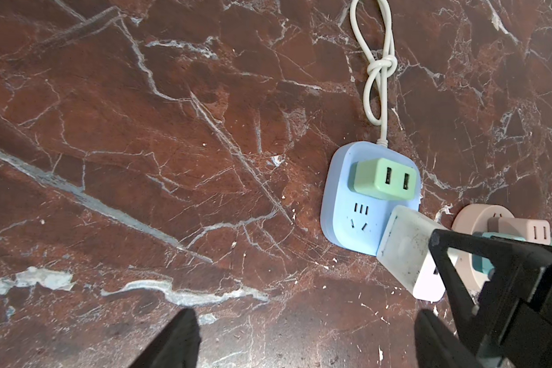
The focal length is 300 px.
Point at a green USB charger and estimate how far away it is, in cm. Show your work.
Pixel: (385, 179)
Edge pixels: (355, 174), (415, 184)
Size in the image = sqrt((415 - 355)^2 + (184 - 174)^2) = 61 px
True size ≈ 5.1 cm
Depth = focal length * true size / size in the image = 300 * 5.1 / 61 = 25.1 cm
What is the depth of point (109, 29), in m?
0.232
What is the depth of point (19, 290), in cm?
19.8
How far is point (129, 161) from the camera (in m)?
0.231
